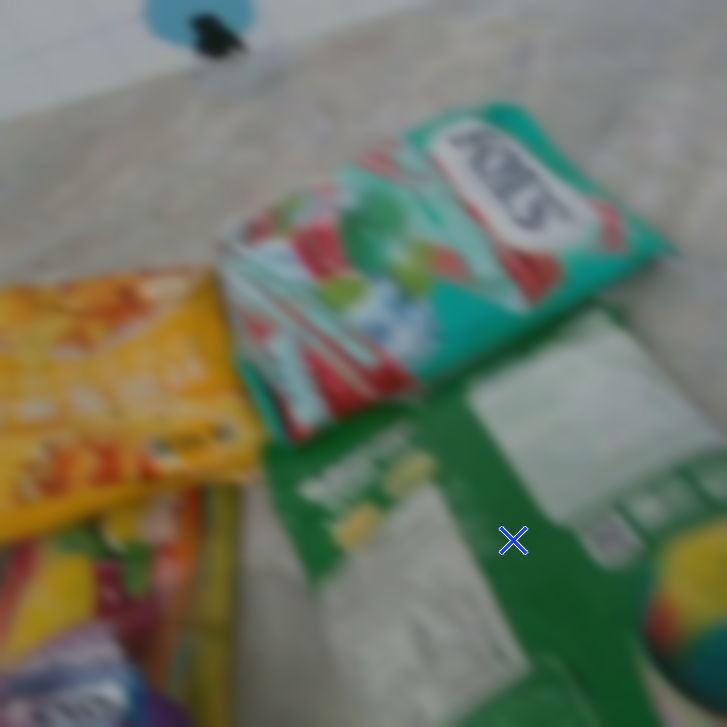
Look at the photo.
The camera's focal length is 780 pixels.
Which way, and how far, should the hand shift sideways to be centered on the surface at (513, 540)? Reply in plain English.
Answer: The off-center distance of the surface at (513, 540) from the gripper centerline is 0.037 metres right.
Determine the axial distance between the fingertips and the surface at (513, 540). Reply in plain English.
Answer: Counting only the direction the gripper points, the surface at (513, 540) is ahead of the jaw tips by 0.081 metres.
